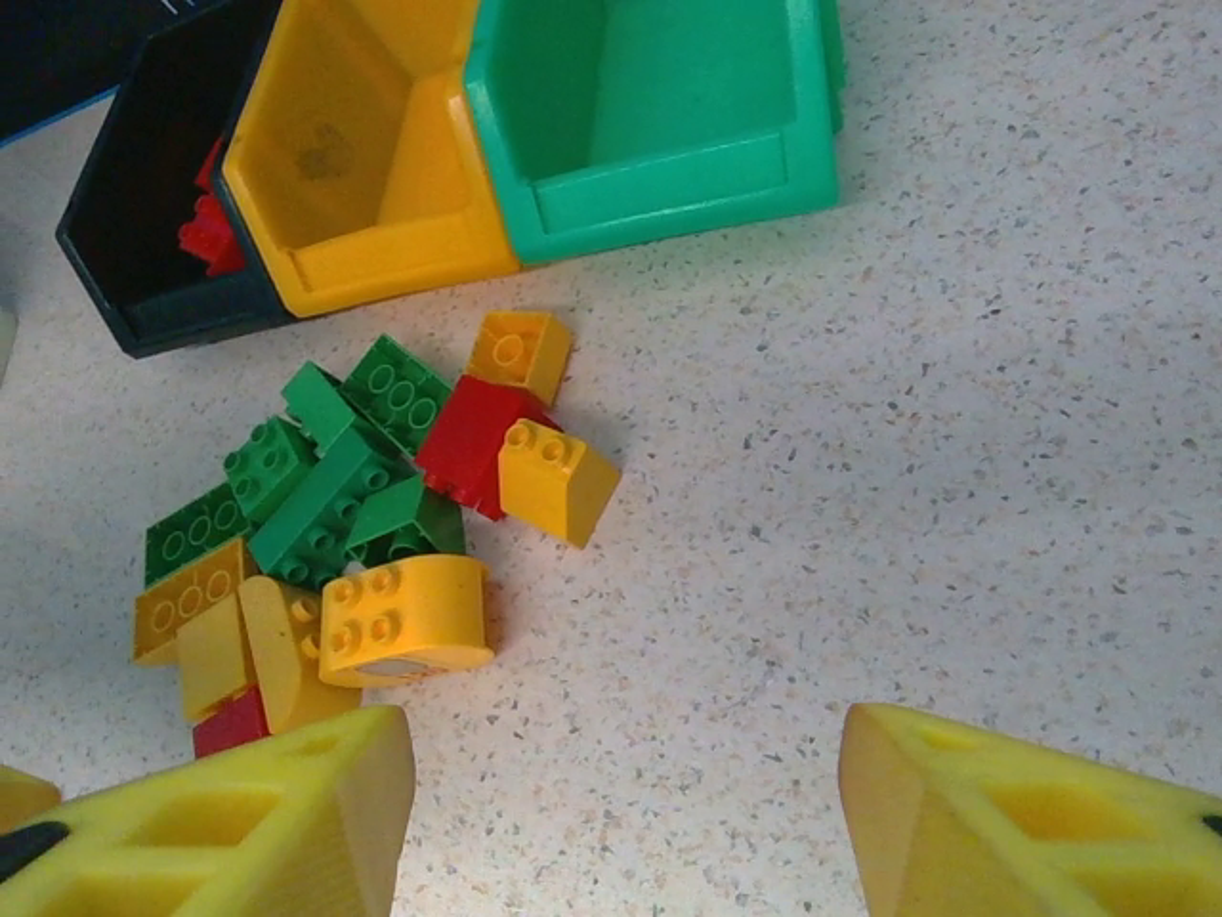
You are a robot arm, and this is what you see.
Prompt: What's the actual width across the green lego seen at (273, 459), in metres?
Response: 0.034 m wide.

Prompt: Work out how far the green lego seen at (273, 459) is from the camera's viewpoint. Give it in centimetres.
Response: Roughly 29.2 cm.

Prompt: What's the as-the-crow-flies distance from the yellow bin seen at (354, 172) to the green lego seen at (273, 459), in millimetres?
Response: It comes to 162 mm.

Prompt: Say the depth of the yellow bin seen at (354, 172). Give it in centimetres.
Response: Depth: 36.9 cm.

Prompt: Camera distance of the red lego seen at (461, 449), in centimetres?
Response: Its depth is about 26.6 cm.

